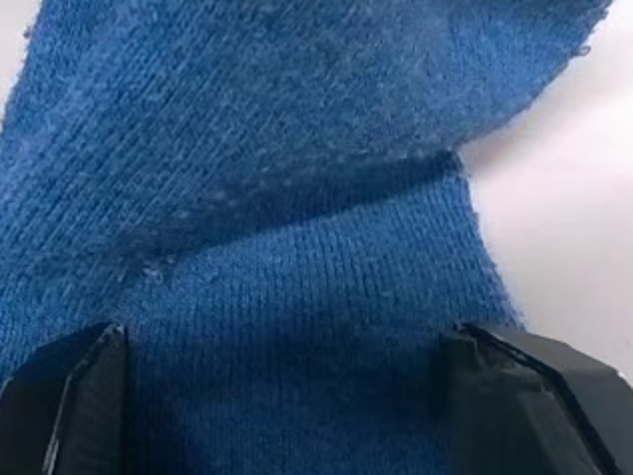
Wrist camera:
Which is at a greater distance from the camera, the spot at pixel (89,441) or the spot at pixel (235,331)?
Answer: The spot at pixel (235,331).
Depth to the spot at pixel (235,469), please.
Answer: 0.092 m.
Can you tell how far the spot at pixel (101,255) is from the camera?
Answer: 0.095 m.
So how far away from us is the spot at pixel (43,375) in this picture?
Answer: 0.079 m.
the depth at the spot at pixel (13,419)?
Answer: 0.072 m.
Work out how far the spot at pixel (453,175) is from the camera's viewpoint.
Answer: 0.122 m.
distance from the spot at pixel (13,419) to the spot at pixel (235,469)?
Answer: 0.030 m.
